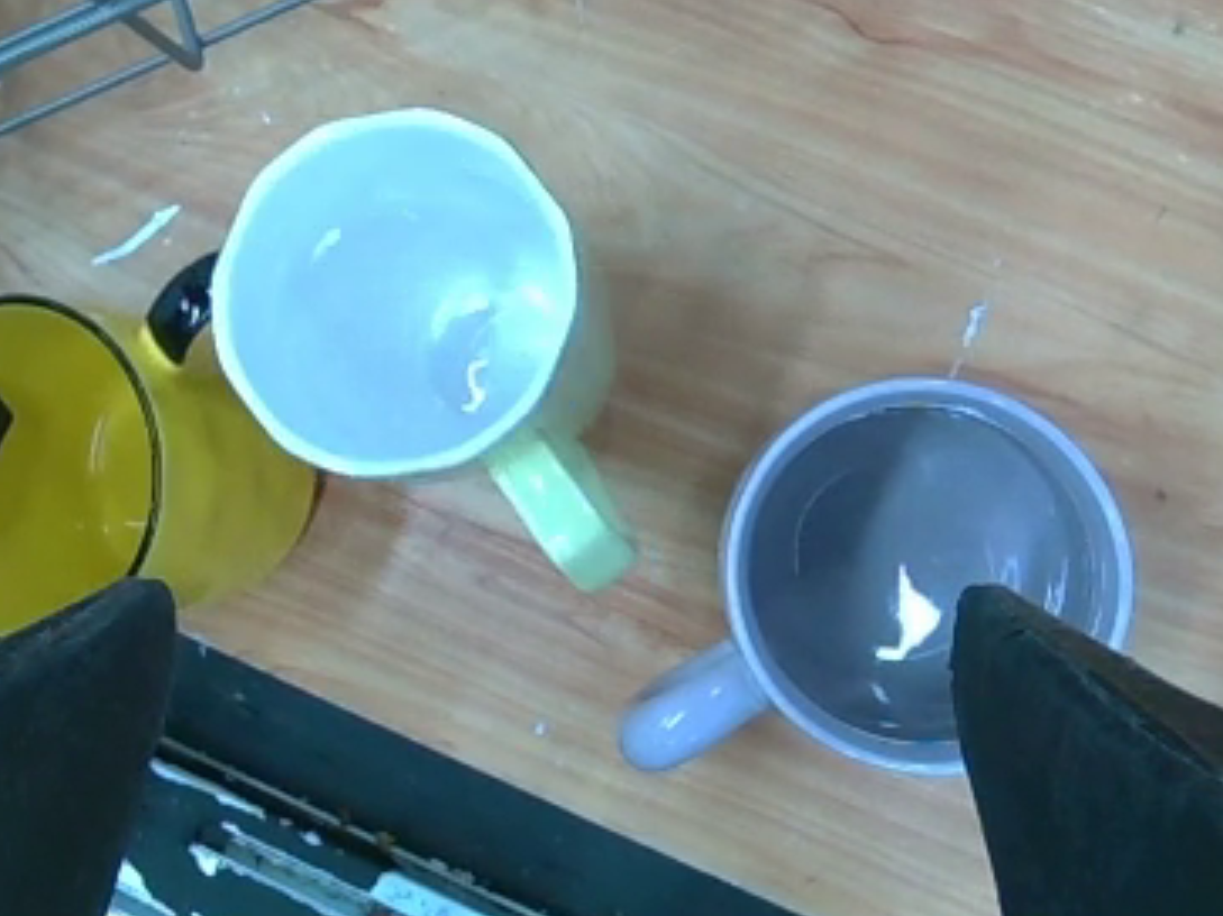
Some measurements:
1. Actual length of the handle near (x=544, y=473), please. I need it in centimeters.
3.8 centimetres
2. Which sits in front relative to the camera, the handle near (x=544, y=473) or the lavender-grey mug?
the handle
